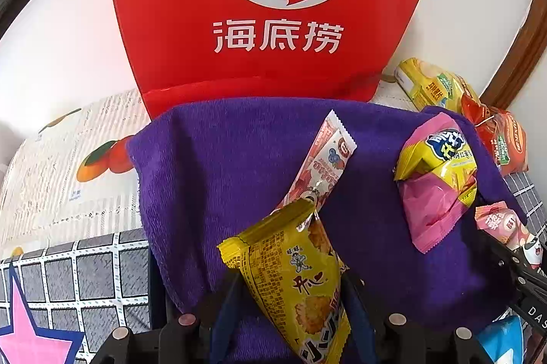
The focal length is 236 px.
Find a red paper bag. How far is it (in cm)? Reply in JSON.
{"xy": [272, 26], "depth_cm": 12.5}
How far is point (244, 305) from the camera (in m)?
0.133
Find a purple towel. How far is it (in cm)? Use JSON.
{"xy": [226, 163], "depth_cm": 17.1}
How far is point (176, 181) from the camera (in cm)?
13.6
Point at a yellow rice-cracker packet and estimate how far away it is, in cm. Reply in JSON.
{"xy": [295, 274], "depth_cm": 10.3}
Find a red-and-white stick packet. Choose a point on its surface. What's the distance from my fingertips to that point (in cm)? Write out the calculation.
Where the fingertips would meet: pixel (290, 275), depth ≈ 13.1 cm
Red-and-white stick packet: pixel (322, 163), depth ≈ 14.8 cm
Forward = object depth - fingertip depth = 14.8 - 13.1 = 1.7 cm
Right of the fingertips ≈ 2.0 cm
Down from the fingertips ≈ -6.8 cm
Total distance = sqrt(forward^2 + right^2 + down^2) = sqrt(1.7^2 + 2.0^2 + (-6.8)^2) = 7.3 cm
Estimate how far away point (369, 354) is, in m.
0.068
